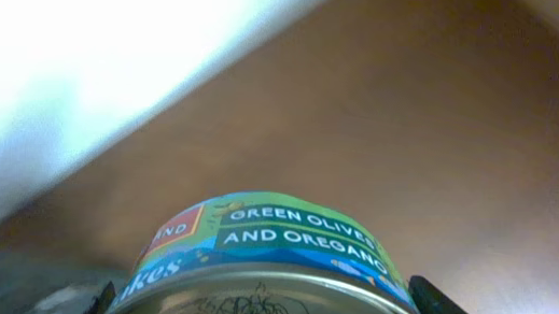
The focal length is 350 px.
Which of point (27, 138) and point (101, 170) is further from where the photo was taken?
point (101, 170)

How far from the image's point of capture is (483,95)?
1.459 feet

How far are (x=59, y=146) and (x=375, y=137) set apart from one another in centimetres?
43.0

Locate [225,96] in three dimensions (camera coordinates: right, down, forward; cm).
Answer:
(-7.7, -8.7, 50.1)

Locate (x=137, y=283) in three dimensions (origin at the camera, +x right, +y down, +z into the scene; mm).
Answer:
(-26, 23, 61)

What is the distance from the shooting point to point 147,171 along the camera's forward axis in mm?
493

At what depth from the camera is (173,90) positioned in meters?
0.517

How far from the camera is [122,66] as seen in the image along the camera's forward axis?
0.431m

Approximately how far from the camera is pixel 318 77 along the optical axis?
1.593 ft

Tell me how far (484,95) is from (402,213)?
0.181m

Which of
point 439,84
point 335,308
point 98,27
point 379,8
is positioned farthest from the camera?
point 379,8

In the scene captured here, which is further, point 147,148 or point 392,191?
point 147,148

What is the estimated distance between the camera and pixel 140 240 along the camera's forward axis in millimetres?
470

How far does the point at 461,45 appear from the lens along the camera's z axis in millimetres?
464

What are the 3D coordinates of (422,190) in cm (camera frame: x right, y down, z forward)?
(17.4, 4.2, 42.8)

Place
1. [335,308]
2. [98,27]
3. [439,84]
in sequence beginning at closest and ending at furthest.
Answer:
[335,308] → [98,27] → [439,84]

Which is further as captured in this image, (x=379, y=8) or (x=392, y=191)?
(x=379, y=8)

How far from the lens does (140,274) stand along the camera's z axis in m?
0.063

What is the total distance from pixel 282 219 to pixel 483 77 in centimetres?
47.2

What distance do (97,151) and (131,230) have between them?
0.448 ft

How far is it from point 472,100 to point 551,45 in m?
0.118

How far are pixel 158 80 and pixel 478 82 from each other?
425 millimetres

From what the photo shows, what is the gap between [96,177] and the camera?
1.654 feet
